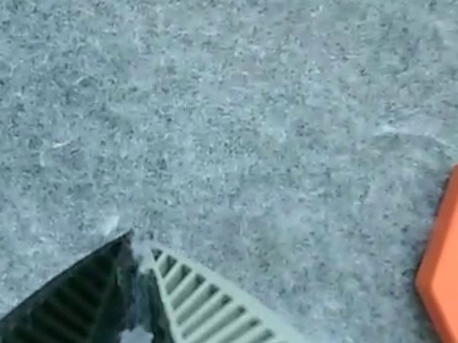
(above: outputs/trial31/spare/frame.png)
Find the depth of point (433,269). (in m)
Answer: 0.159 m
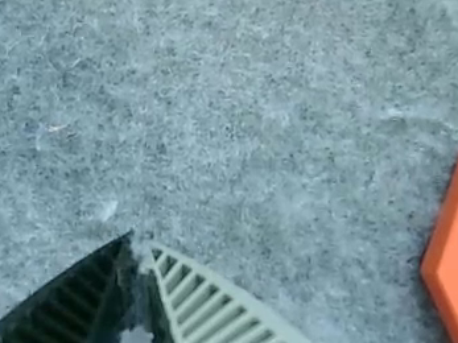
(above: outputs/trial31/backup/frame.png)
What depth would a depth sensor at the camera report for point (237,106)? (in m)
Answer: 0.158 m
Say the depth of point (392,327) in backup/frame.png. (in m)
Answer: 0.162 m
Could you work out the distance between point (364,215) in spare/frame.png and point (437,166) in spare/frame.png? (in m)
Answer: 0.024 m
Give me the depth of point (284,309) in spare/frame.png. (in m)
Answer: 0.163 m
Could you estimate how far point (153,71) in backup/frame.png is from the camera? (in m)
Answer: 0.155 m
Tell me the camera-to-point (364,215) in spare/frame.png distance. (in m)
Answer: 0.166 m
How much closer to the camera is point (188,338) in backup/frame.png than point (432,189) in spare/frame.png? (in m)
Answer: 0.068 m
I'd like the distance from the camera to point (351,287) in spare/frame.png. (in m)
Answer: 0.165 m
